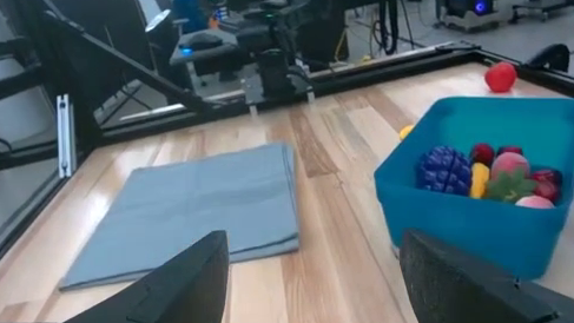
With the gripper as reference, the pink ball at pixel <510, 162> sits to the right.
To be in line with the teal tupperware at pixel <506, 232>, the fingertips should slide 13.8 cm to the right.
